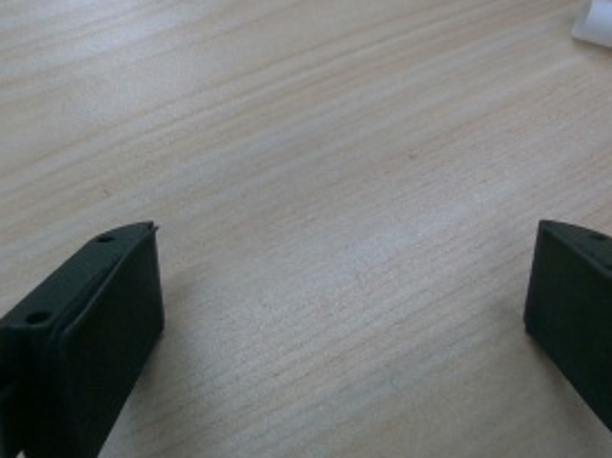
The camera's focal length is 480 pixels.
[request] Depth to the spot at pixel x=512, y=410, please. Measure in centimeters.
[reply] About 9.5 centimeters from the camera.
[request] what's the real distance the spot at pixel x=566, y=399 to the spot at pixel x=143, y=156
Measure in centimeters.
[reply] Somewhere around 11.0 centimeters.
[request] The spot at pixel x=319, y=223 vs the spot at pixel x=58, y=305, which is nearer the lens?
[reply] Going with the spot at pixel x=58, y=305.
